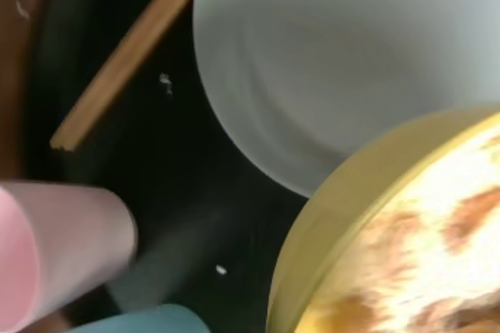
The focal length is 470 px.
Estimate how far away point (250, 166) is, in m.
0.26
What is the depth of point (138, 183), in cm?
29.7
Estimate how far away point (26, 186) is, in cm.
23.7
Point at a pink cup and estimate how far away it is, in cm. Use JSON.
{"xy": [10, 247], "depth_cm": 26.5}
